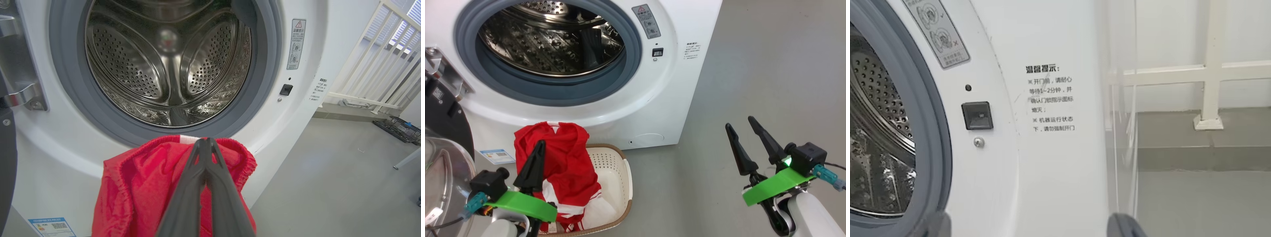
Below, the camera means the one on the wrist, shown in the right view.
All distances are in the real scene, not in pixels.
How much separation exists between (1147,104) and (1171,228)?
0.374 metres

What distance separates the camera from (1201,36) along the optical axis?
37.45 inches

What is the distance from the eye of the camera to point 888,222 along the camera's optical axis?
16.18 inches

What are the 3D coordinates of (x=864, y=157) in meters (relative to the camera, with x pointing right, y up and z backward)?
(-0.321, -0.063, -0.612)

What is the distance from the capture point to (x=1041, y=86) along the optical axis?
24.9 centimetres

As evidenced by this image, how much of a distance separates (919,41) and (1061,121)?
4.60 inches

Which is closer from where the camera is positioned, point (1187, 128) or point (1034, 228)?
point (1034, 228)

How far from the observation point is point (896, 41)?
0.913 feet

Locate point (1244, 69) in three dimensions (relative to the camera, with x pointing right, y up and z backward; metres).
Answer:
(0.417, 0.108, -0.957)

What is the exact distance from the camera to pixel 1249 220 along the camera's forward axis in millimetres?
802

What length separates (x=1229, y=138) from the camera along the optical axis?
967mm

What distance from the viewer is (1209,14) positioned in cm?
91.3

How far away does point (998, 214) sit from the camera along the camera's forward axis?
314mm

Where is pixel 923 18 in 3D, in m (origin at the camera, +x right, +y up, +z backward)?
(-0.093, 0.068, -0.268)

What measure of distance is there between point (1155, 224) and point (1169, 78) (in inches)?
14.12

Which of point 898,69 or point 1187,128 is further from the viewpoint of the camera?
point 1187,128

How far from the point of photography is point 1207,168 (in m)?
0.963

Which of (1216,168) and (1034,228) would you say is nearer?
(1034,228)

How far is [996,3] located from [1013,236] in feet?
0.568

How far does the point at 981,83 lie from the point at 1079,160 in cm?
8.6

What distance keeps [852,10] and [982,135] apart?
0.128m
